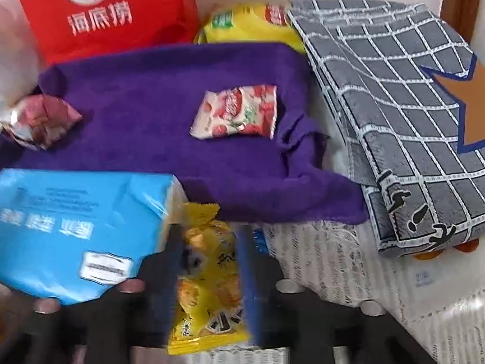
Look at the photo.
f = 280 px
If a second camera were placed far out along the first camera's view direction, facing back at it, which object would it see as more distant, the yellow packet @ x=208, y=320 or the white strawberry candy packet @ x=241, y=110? the yellow packet
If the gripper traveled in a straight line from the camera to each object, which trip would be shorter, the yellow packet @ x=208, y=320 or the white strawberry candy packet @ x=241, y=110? the yellow packet
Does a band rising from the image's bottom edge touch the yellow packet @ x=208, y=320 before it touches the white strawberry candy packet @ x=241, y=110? yes
